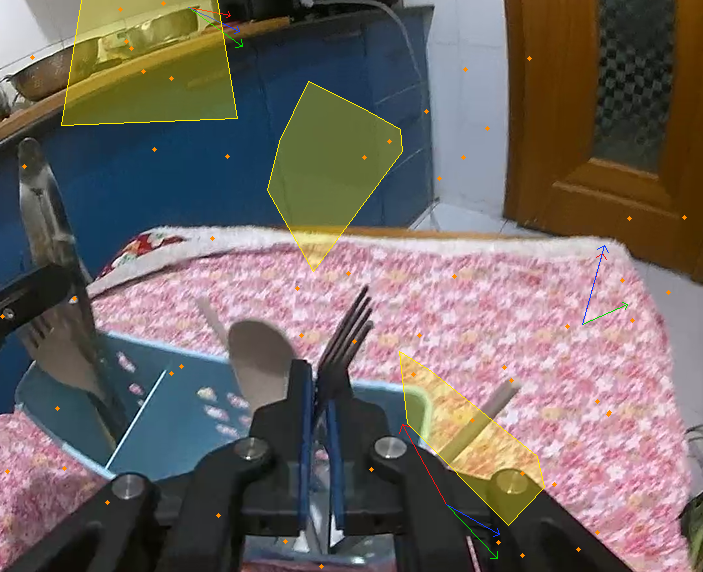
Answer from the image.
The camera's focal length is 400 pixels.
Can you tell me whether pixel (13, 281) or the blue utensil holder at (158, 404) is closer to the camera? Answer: pixel (13, 281)
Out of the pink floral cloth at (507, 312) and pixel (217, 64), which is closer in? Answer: pink floral cloth at (507, 312)
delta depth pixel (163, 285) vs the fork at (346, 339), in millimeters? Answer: 263
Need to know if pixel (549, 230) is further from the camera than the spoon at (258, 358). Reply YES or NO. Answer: YES
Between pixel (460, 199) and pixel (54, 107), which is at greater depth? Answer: pixel (460, 199)
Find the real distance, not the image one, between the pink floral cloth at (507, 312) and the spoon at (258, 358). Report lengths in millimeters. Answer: 230
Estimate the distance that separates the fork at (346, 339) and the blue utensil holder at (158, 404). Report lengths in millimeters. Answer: 111
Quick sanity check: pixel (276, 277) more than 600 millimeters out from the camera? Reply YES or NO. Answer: NO
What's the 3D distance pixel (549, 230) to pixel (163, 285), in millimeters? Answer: 1318
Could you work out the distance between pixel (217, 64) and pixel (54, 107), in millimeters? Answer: 316
